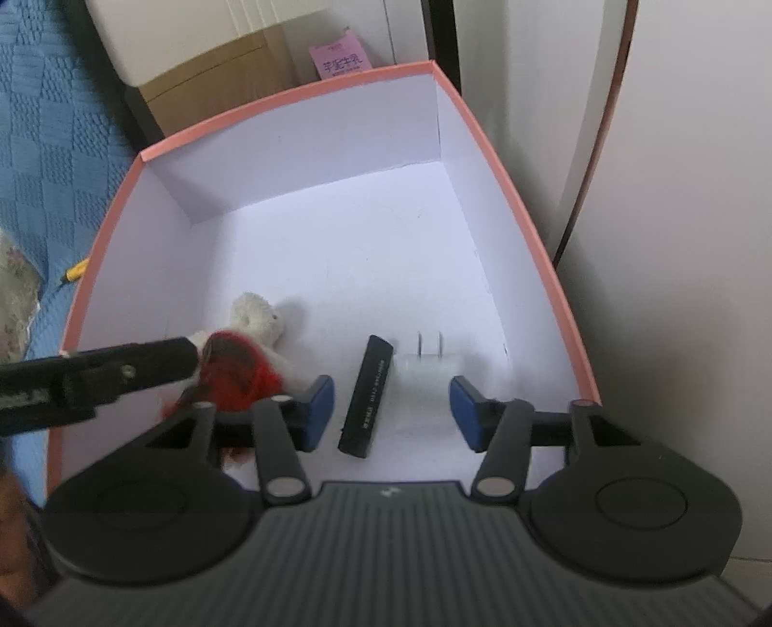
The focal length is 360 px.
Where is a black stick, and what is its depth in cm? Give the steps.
Location: (367, 396)
Edge pixels: (351, 456), (381, 337)
Size in the image = sqrt((381 - 351)^2 + (456 - 337)^2) = 123 px
Real size: about 8.3 cm
Distance = focal length * real size / size in the image = 360 * 8.3 / 123 = 24.3 cm
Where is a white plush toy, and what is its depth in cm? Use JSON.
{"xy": [256, 319], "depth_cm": 24.7}
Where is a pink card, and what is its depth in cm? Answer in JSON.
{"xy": [338, 61], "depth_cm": 86.1}
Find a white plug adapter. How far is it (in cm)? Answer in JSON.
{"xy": [427, 372], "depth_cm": 24.5}
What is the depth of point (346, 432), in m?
0.22
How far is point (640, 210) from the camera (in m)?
0.20
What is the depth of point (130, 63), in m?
0.20
